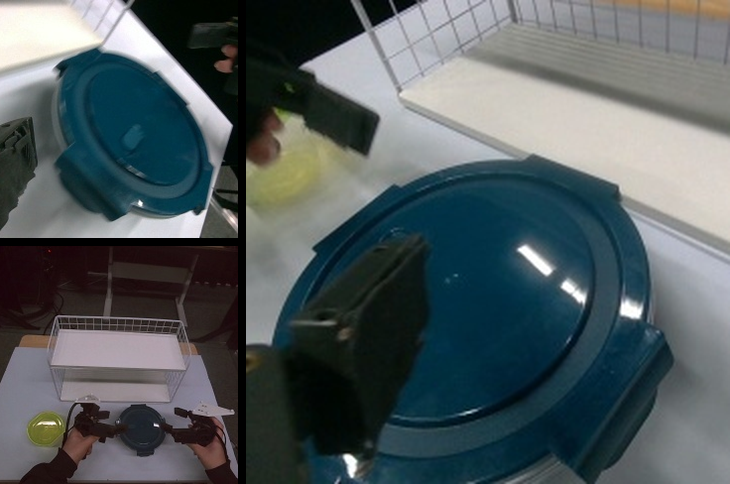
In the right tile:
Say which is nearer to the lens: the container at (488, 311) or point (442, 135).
the container at (488, 311)
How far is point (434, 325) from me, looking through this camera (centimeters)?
about 16.4 centimeters
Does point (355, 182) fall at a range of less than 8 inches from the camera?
no
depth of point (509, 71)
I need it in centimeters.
about 39.1 centimeters
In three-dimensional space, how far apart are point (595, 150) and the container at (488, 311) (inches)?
about 6.7 inches
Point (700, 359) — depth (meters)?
about 0.189 meters
